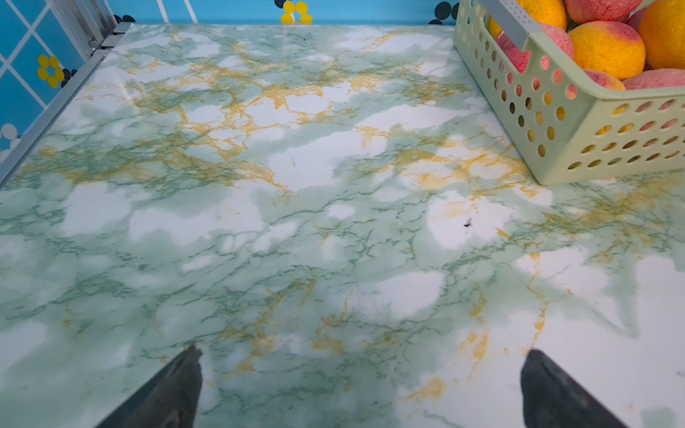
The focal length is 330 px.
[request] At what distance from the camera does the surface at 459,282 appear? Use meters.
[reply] The camera is separated from the surface at 459,282 by 0.193 m.
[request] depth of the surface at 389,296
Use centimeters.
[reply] The distance from the camera to the surface at 389,296 is 19.0 cm.
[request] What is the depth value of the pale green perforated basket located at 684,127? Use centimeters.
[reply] From where the picture was taken, the pale green perforated basket located at 684,127 is about 19.7 cm away.
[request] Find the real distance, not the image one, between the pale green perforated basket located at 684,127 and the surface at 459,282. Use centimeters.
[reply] The pale green perforated basket located at 684,127 and the surface at 459,282 sit about 17.3 cm from each other.
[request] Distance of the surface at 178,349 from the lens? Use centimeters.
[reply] The surface at 178,349 sits 17.9 cm from the camera.
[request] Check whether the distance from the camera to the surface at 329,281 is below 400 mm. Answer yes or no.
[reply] Yes.
